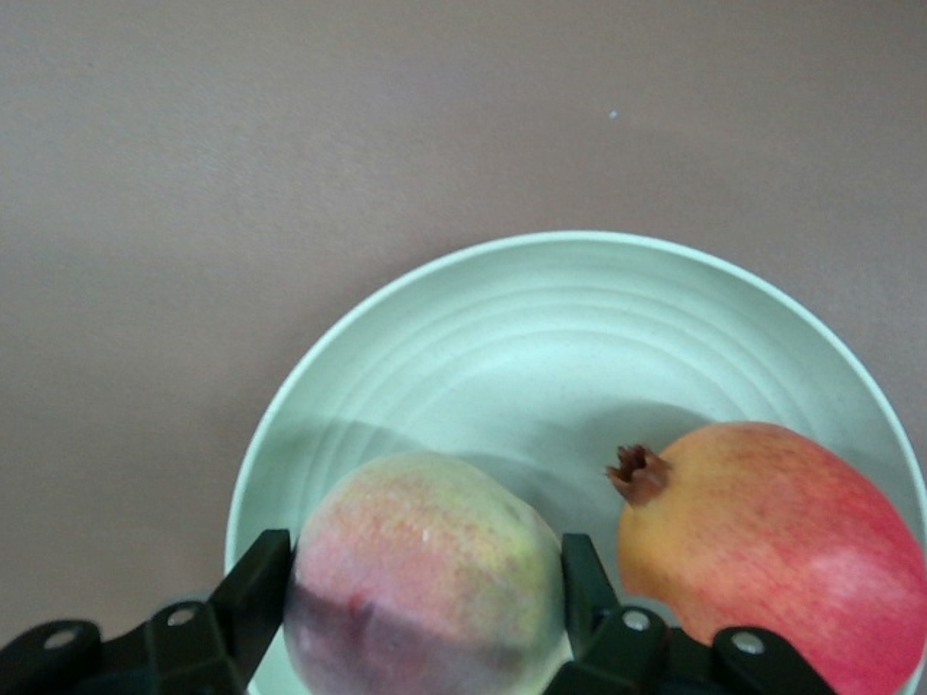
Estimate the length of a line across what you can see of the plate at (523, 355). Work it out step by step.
Actual span ~ 19.0 cm
Edge pixels: (273, 399), (885, 399)
Span in the image = 885 - 273 = 612 px
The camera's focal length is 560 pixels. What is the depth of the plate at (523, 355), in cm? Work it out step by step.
Depth = focal length * actual span / span in the image = 560 * 19.0 / 612 = 17.4 cm
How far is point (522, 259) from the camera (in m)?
0.18
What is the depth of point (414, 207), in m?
0.20
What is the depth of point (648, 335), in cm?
18.8
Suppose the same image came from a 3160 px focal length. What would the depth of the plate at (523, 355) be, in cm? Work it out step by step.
Depth = focal length * actual span / span in the image = 3160 * 19.0 / 612 = 98.1 cm
